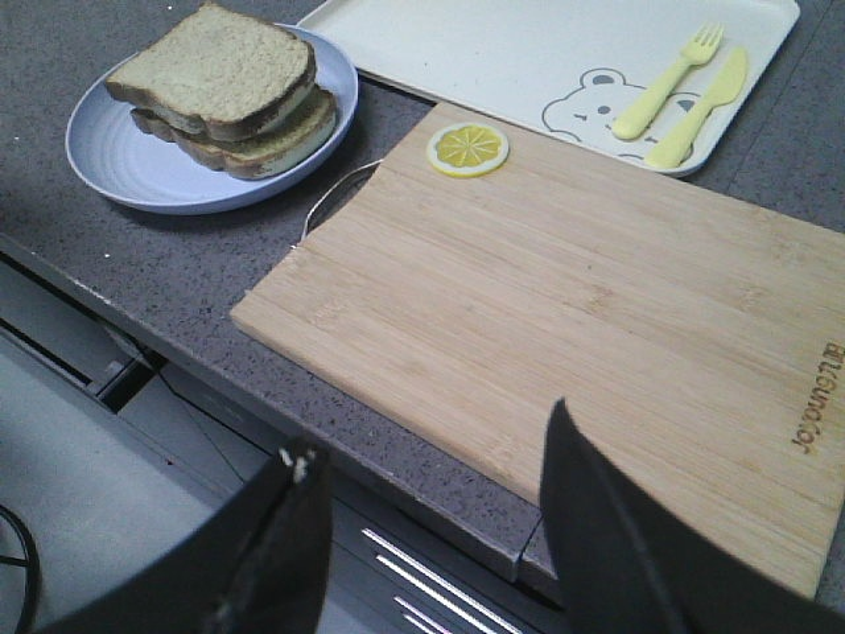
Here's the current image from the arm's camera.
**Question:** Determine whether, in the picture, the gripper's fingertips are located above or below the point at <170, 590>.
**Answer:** Above

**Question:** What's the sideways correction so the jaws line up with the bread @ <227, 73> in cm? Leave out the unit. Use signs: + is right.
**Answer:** -14.6

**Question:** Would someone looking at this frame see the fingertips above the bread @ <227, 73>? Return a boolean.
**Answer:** False

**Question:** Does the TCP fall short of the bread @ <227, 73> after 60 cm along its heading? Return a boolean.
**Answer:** False

